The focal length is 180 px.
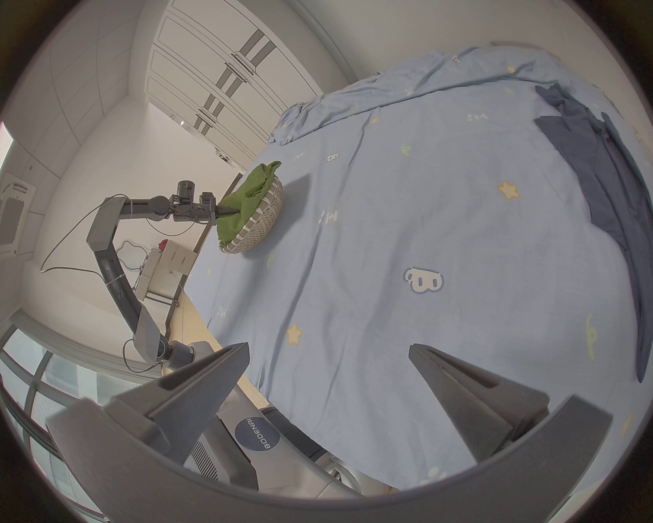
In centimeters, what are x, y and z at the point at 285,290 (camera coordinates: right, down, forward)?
(-8.4, 5.8, 35.5)

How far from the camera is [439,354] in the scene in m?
0.067

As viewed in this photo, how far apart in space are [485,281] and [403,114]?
507 mm

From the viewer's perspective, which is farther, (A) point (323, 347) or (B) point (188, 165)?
(B) point (188, 165)

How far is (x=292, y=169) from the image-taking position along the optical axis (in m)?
0.609

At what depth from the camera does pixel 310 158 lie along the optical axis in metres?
0.564

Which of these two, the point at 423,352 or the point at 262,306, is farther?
the point at 262,306

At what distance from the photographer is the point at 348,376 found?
0.708 feet

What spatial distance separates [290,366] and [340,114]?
85.7 centimetres

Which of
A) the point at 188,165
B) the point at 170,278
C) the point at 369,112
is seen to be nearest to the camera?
the point at 369,112

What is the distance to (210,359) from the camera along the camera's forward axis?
6.3 centimetres

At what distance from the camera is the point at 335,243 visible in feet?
1.086

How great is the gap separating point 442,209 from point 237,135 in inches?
84.06

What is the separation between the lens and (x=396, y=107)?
43.0 cm

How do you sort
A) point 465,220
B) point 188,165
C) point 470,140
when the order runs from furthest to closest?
1. point 188,165
2. point 470,140
3. point 465,220

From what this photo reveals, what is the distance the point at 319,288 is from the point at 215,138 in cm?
237.9

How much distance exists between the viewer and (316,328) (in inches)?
10.91

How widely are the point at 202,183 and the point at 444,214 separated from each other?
365.0 cm

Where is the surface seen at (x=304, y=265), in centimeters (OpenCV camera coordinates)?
(-4.2, 0.7, 35.3)

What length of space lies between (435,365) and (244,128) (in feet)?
6.955

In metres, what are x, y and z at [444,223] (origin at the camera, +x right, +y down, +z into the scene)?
(0.174, -0.056, 0.228)

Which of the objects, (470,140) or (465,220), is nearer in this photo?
(465,220)

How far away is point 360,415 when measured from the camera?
181 millimetres
